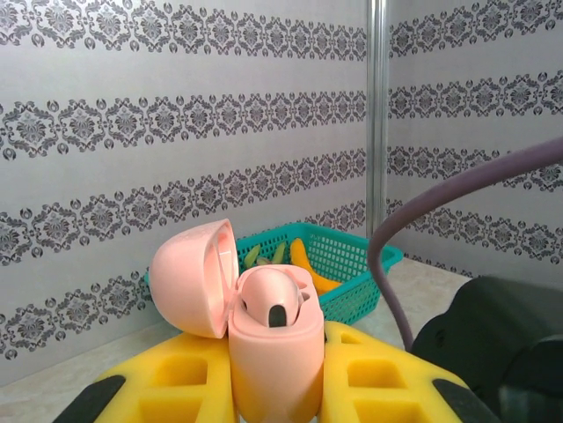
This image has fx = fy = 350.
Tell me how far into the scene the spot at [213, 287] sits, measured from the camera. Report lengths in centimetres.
Roughly 7.3 cm.
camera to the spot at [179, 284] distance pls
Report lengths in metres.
Roughly 0.066 m from the viewpoint.
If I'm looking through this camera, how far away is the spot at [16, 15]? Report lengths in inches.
Maybe 16.4 in.
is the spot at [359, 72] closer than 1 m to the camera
yes
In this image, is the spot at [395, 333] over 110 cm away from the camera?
no
